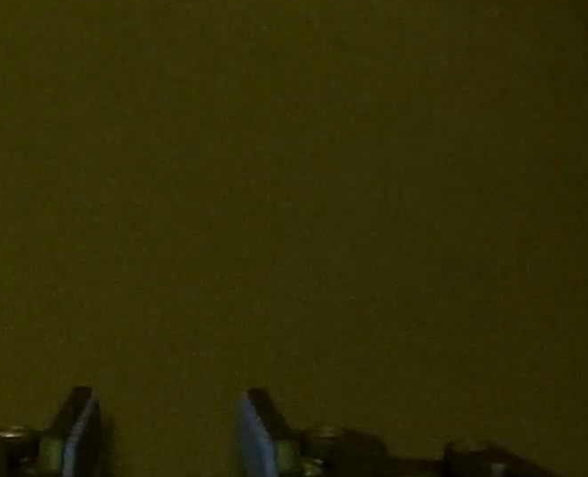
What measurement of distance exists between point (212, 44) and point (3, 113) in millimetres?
70

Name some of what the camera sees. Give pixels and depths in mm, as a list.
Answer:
- dark olive-black garment (185, 75): 201 mm

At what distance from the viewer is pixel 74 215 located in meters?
0.184

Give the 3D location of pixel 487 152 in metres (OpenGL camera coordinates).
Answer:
(0.060, 0.026, -0.197)

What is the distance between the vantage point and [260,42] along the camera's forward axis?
206mm

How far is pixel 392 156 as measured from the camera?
19.5 cm

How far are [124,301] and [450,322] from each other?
0.297 ft

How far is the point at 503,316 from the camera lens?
182mm

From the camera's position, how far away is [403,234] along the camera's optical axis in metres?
0.187

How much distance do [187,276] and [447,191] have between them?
0.261ft

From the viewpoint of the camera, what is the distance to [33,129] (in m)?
0.191

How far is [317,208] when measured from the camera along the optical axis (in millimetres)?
189

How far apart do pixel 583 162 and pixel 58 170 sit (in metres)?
0.164

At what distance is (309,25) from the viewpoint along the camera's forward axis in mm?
209

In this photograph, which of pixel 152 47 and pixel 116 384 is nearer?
pixel 116 384

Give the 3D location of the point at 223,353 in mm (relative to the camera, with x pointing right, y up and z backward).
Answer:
(-19, -30, -173)
